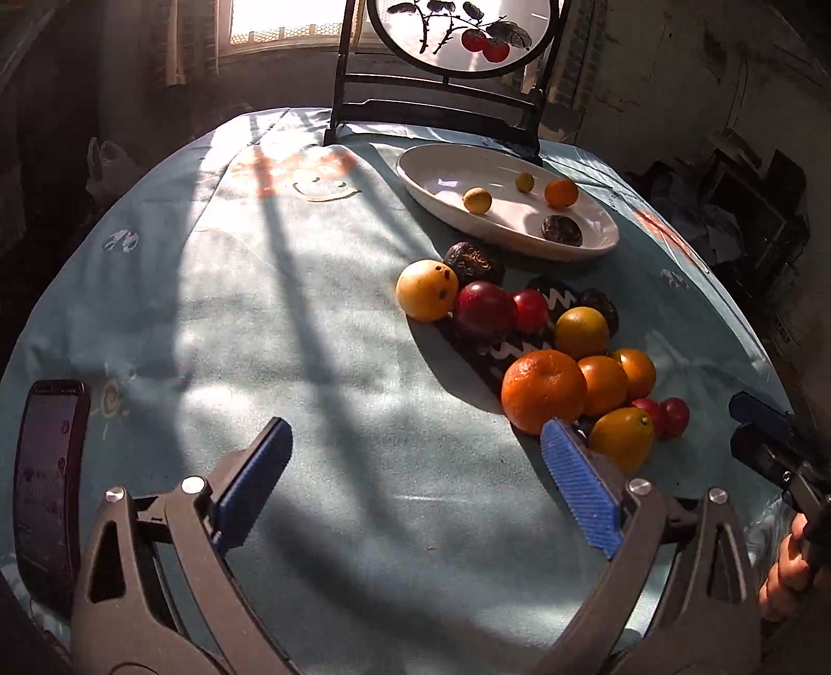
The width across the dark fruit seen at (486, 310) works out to 3.8 cm.
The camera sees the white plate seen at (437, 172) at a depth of 35.6 cm.
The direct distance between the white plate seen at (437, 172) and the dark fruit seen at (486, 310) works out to 25.2 cm.
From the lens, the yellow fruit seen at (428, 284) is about 18.7 cm away.
